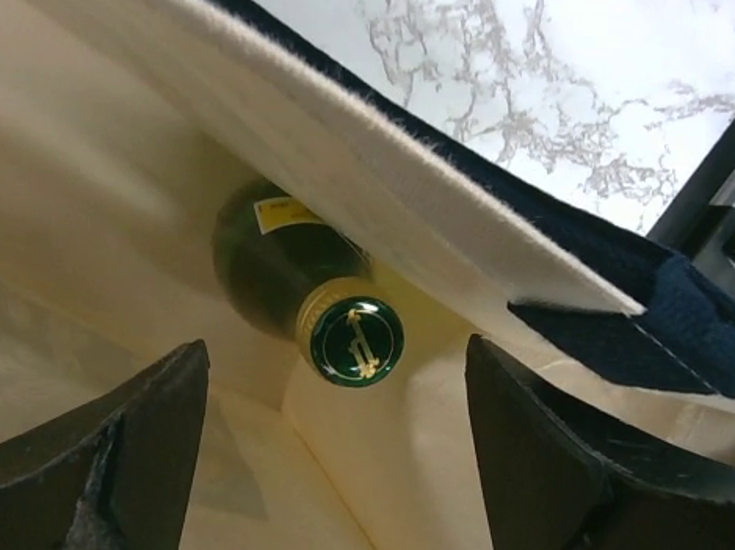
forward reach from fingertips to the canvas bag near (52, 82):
174mm.
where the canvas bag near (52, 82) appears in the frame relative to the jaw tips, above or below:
Above.
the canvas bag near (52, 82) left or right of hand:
Left.
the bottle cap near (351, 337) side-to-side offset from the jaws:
4mm right.
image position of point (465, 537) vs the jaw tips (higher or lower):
Lower.
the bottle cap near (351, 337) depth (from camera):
158mm.
